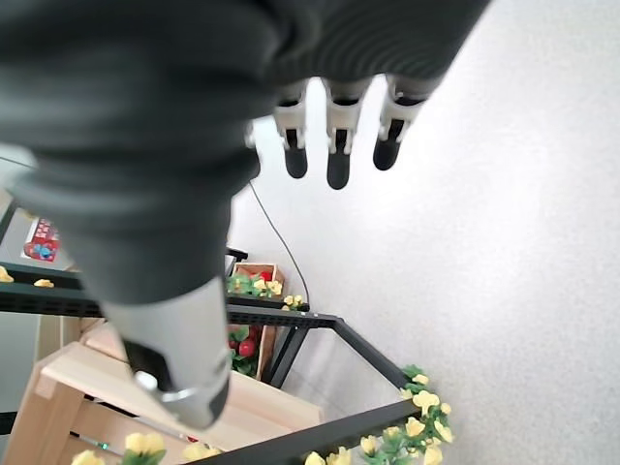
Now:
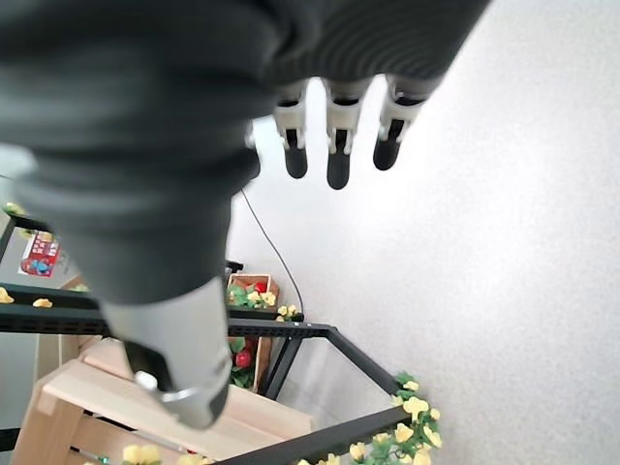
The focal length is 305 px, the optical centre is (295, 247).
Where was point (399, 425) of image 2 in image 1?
[410, 419]
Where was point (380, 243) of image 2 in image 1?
[390, 233]
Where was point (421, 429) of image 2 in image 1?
[432, 424]
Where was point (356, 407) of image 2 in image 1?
[362, 399]
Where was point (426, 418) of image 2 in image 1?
[437, 412]
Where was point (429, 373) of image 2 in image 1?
[439, 367]
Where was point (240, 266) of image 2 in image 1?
[245, 255]
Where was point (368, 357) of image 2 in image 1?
[376, 350]
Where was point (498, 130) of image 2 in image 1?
[520, 116]
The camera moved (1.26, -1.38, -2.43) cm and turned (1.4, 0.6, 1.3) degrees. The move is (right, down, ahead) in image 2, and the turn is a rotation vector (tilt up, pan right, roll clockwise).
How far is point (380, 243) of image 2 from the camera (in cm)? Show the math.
Same point in image 1: (390, 233)
Lens distortion: small
Without the rotation = (390, 233) rotated by (-1.4, -0.6, -1.3) degrees = (386, 238)
Parallax in x = 386 - 380 = 6 px, too small to triangulate
Depth by eye ≈ 90.3 cm
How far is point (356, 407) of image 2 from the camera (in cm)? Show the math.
Same point in image 1: (362, 399)
Lens distortion: small
Without the rotation = (362, 399) rotated by (-1.4, -0.6, -1.3) degrees = (363, 407)
Parallax in x = 363 - 356 = 7 px, too small to triangulate
Depth by eye ≈ 82.1 cm
